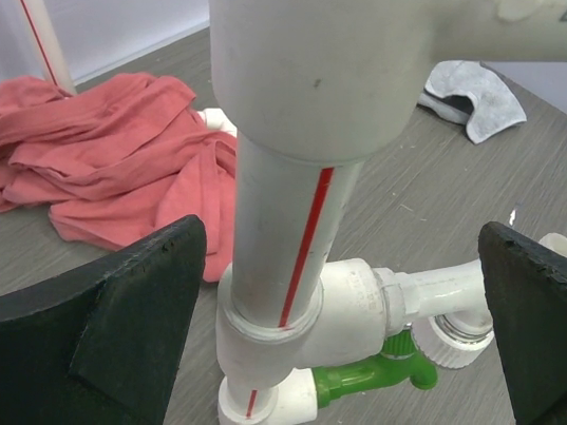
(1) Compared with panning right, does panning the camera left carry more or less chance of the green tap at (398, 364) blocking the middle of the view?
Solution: less
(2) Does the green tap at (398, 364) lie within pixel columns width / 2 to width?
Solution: yes
